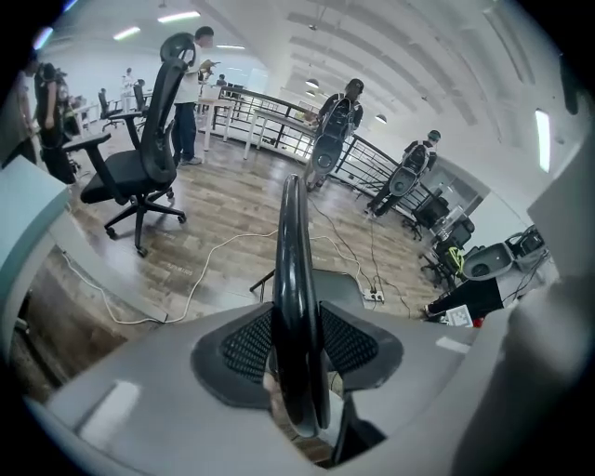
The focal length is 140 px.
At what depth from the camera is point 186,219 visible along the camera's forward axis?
0.92 meters

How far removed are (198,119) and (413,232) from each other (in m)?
6.13

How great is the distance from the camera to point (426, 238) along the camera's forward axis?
10.547 ft

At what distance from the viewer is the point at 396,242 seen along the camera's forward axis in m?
2.07

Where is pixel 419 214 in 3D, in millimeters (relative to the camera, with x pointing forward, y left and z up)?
(2617, -2852, 465)

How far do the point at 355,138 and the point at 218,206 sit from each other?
2.76m

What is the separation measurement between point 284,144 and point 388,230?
2528 mm

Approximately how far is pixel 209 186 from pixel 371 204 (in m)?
2.65

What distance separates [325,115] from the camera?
1256 millimetres

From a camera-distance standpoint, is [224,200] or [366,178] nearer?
[224,200]

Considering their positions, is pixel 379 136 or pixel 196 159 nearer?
pixel 196 159

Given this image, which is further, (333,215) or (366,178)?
(366,178)

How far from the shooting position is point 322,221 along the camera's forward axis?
1.58 m

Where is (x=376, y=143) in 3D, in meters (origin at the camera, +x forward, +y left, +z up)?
(4.356, -3.017, 3.449)

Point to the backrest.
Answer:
[296, 271]

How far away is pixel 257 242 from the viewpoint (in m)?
1.05

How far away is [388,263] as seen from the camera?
5.130ft

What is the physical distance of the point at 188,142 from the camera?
1.14 m
